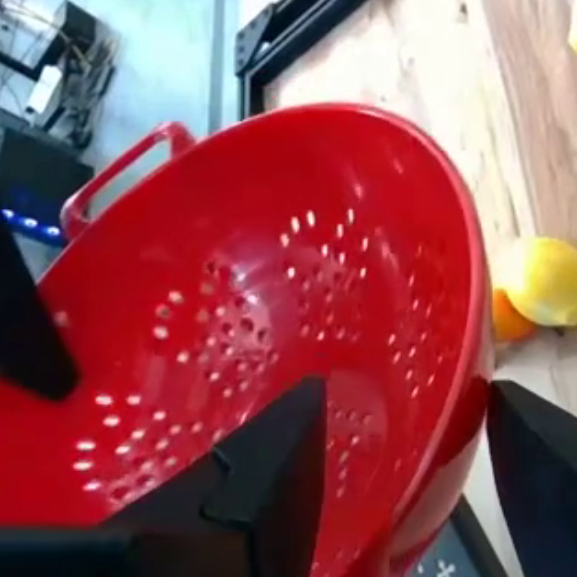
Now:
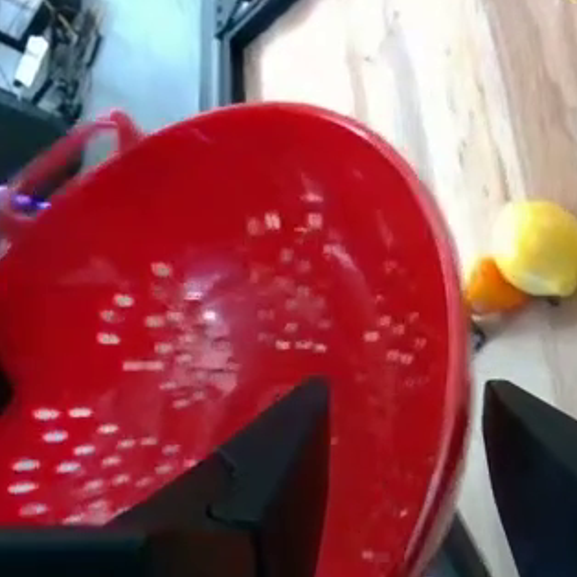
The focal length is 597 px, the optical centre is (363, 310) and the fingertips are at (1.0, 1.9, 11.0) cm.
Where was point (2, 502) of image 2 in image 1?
[65, 480]
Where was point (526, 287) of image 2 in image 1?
[535, 317]
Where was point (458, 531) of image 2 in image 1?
[475, 531]
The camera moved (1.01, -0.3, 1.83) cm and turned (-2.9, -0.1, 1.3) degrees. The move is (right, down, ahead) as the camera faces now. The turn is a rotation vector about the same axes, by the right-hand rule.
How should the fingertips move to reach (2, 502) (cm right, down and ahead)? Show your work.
Same point in image 1: (65, 480)
Lens distortion: small
Corrected for the turn = (65, 480) rotated by (2.9, 0.1, -1.3) degrees = (74, 454)
Parallax in x = 74 - 2 = 72 px
Pixels from centre = 74 - 363 = -289 px
Depth = (focal length · move right - pixels from centre · move ahead) / parallax = (597 · 1.01 - (-289) · 1.83) / 72 = (602.97 - (-528.87)) / 72 = 1131.84 / 72 = 15.7 cm
Right of the camera = (x - centre x) · depth / focal length = (2 - 363) · 15.7 / 597 = -9.5 cm
Down from the camera = (y - centre y) · depth / focal length = (502 - 310) · 15.7 / 597 = 5.0 cm
From the fingertips = (right, down, depth) - fingertips = (-9.5, 5.0, 15.7) - (1.0, 1.9, 11.0) = (-10.5, 3.1, 4.7) cm
Between the fingers? no
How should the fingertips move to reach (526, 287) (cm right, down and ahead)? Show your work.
Same point in image 1: (535, 317)
Lens distortion: small
Corrected for the turn = (535, 317) rotated by (2.9, 0.1, -1.3) degrees = (536, 283)
Parallax in x = 536 - 526 = 10 px
Pixels from centre = 536 - 363 = 173 px
Depth = (focal length · move right - pixels from centre · move ahead) / parallax = (597 · 1.01 - 173 · 1.83) / 10 = (602.97 - 316.59) / 10 = 286.38 / 10 = 28.6 cm
Right of the camera = (x - centre x) · depth / focal length = (526 - 363) · 28.6 / 597 = 7.8 cm
Down from the camera = (y - centre y) · depth / focal length = (287 - 310) · 28.6 / 597 = -1.1 cm
From the fingertips = (right, down, depth) - fingertips = (7.8, -1.1, 28.6) - (1.0, 1.9, 11.0) = (6.8, -3.0, 17.6) cm
Between the fingers? no
